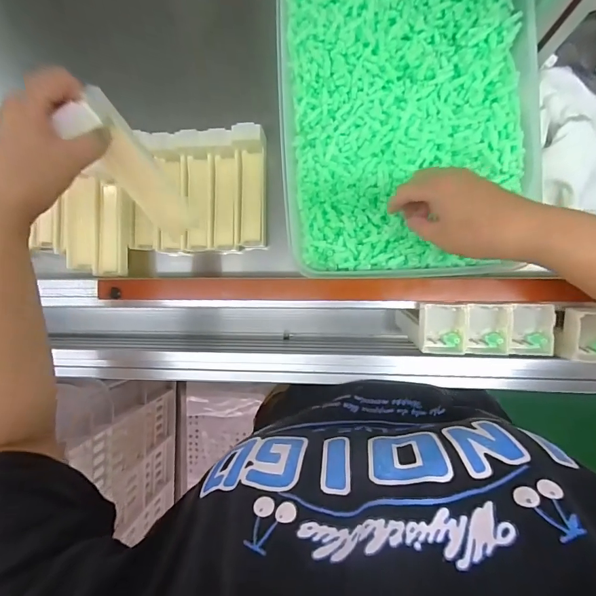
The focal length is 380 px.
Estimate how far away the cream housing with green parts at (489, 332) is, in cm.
33.3
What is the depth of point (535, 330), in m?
0.319
